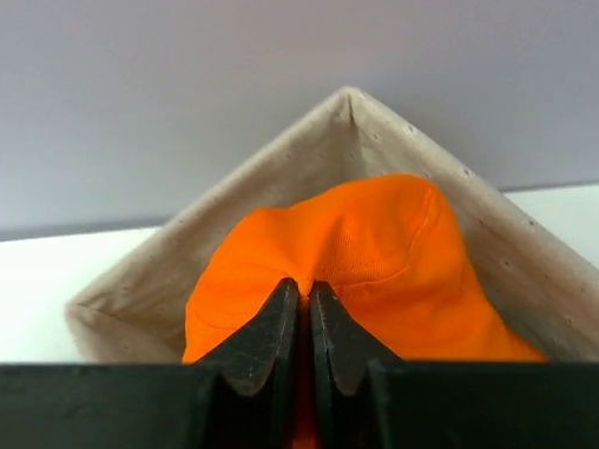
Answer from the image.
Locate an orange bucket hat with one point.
(384, 255)

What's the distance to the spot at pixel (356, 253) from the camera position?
The distance from the camera to the spot at pixel (356, 253) comes out to 18.7 centimetres.

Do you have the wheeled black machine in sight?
No.

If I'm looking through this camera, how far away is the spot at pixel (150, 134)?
The image puts the spot at pixel (150, 134) at a depth of 39.7 centimetres.

